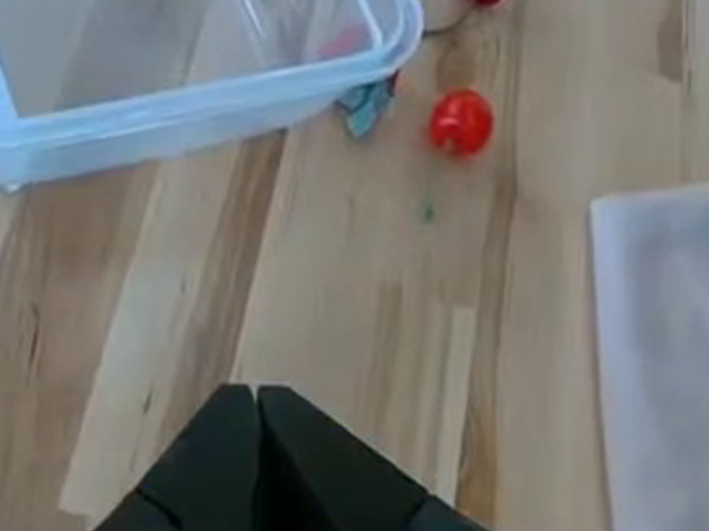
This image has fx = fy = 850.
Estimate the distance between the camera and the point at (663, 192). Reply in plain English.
The point at (663, 192) appears at a camera distance of 39.1 cm.
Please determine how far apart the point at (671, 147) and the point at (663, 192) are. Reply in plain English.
The distance of the point at (671, 147) from the point at (663, 192) is about 2.7 cm.
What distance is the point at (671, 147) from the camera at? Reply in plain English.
Measured from the camera, the point at (671, 147) is 40.6 cm away.
